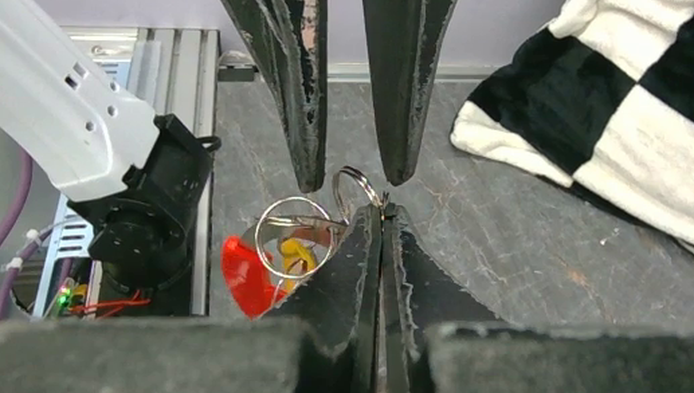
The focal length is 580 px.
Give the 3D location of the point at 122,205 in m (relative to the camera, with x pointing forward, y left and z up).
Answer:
(0.381, 0.142, -0.005)

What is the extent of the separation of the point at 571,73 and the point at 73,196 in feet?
1.527

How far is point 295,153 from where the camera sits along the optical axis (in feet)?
0.485

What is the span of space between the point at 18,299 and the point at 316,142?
42.0 cm

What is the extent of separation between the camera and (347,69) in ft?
2.303

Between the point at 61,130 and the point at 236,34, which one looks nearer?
the point at 61,130

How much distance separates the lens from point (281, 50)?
13.9 centimetres

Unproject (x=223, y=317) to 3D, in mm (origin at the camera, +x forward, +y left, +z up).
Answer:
(484, 98, -96)

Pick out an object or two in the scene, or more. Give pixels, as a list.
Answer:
- yellow key (294,254)
- red strap (243,279)

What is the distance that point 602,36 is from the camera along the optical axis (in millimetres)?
547

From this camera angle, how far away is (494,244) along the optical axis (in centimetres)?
55.0

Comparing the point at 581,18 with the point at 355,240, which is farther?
the point at 581,18

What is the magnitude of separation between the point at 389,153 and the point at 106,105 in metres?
0.259

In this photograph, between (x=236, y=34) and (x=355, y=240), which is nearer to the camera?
(x=355, y=240)

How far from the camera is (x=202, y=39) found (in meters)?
0.674

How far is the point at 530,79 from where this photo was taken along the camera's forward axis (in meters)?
0.617

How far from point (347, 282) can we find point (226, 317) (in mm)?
408

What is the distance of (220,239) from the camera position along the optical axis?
52.7 centimetres
